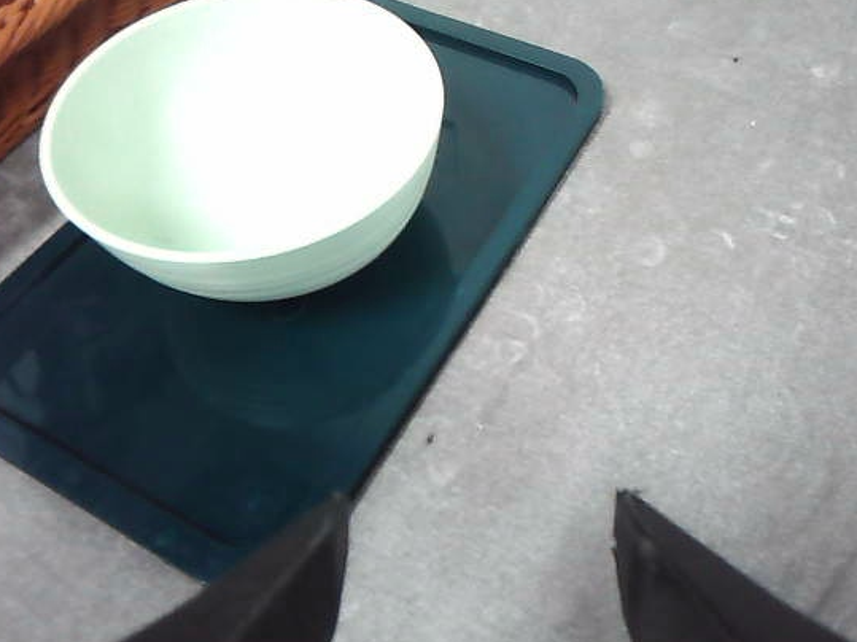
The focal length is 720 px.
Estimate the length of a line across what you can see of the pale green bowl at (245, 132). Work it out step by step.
Actual size ≈ 12.6 cm
Edges: (38, 143), (438, 143)
Size in pixels = 438 − 38 = 400 px
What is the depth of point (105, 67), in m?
0.253
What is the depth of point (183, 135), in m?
0.281
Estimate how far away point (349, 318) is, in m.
0.267
